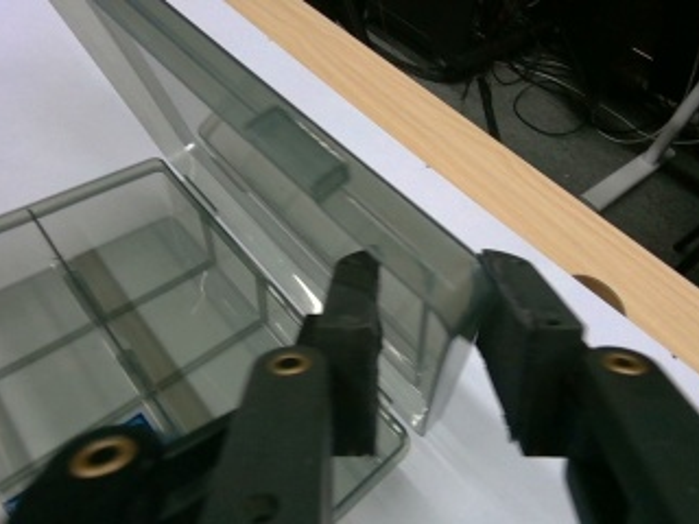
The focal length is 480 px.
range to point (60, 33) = 0.39 meters
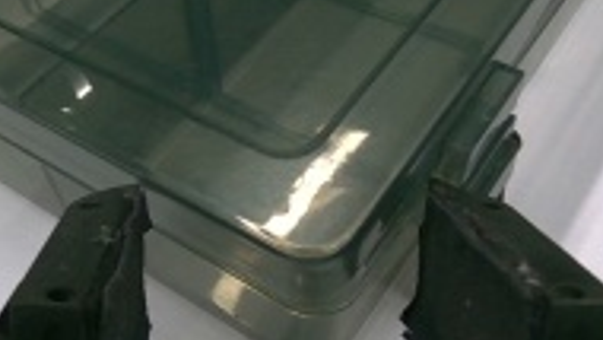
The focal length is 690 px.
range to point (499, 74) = 0.11 meters
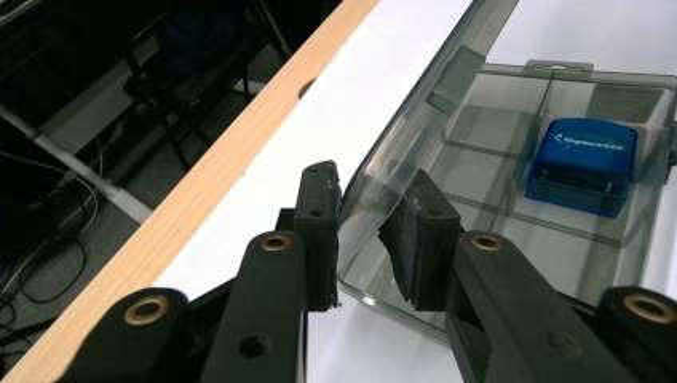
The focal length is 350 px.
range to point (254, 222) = 0.29 meters
